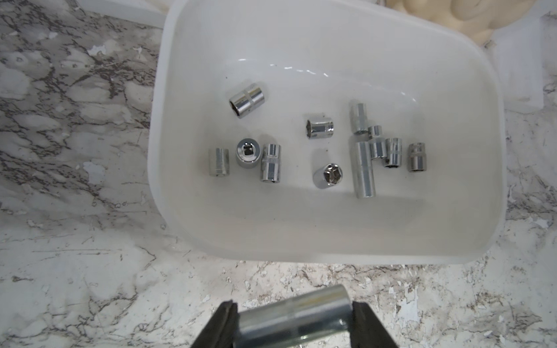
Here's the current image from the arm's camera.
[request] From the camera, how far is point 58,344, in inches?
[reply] 6.2 in
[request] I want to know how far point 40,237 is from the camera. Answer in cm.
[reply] 16.5 cm
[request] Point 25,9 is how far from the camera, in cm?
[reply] 18.5 cm
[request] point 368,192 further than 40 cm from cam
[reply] no
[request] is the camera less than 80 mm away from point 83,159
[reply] no
